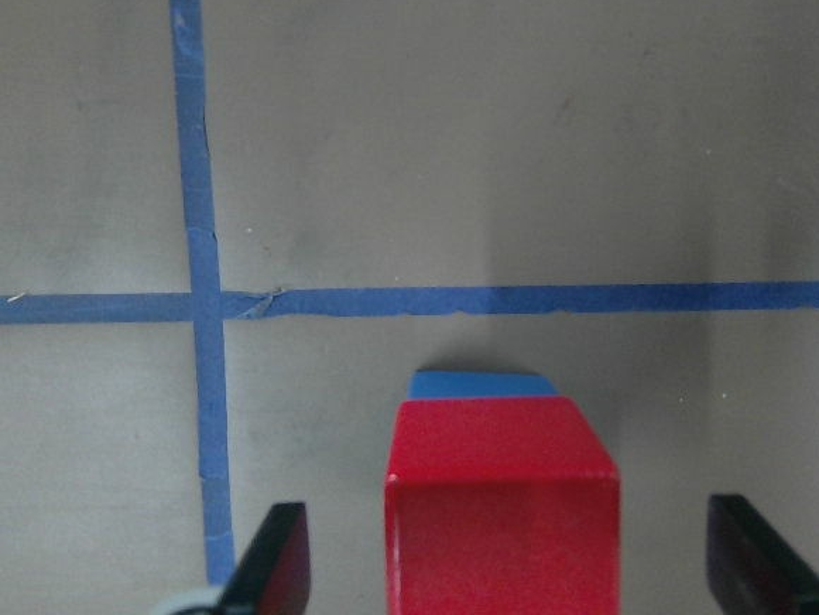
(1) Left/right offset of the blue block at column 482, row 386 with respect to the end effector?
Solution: Left by 0.3 centimeters
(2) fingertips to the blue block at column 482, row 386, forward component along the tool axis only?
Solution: 5.6 centimeters
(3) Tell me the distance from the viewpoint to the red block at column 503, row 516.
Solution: 14.0 centimeters
